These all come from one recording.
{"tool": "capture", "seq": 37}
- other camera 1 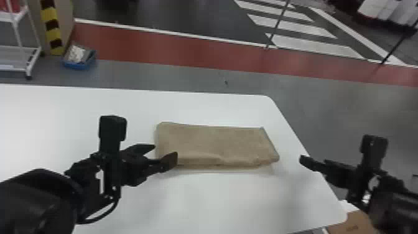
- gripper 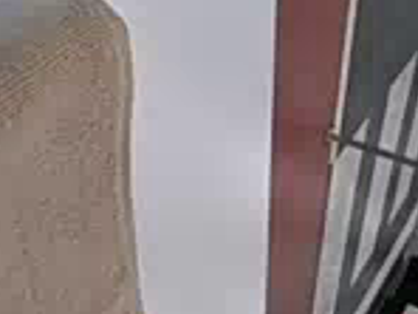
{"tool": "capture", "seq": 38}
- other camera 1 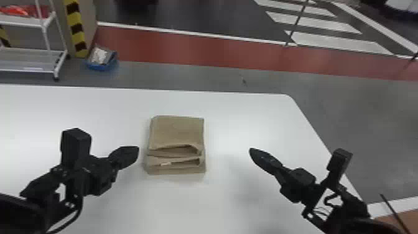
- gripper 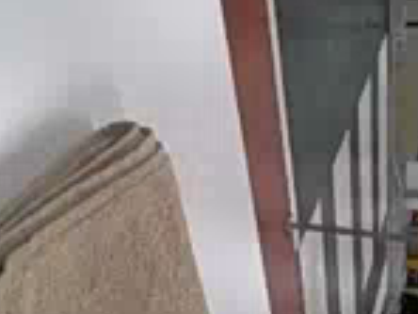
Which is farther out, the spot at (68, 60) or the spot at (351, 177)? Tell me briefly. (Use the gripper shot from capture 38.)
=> Probably the spot at (351, 177).
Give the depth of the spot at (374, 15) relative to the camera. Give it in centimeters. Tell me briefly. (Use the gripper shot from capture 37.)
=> Roughly 359.7cm from the viewpoint.
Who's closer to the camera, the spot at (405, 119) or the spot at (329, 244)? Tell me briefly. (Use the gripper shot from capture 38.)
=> The spot at (329, 244), I think.
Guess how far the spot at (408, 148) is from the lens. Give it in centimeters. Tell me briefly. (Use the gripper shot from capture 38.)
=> Looks like 855.6cm.
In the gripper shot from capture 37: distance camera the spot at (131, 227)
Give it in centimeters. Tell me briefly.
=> About 40.5cm from the camera.
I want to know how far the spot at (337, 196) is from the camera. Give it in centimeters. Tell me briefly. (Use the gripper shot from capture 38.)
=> That's 490.9cm.
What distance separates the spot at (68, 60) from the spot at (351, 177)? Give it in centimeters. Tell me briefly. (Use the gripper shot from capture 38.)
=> Approximately 522.3cm.
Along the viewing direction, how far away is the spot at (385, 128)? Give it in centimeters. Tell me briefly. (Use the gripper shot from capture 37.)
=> Estimated at 482.4cm.
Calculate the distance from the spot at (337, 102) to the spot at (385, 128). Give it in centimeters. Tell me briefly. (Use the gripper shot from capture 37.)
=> Close to 144.1cm.
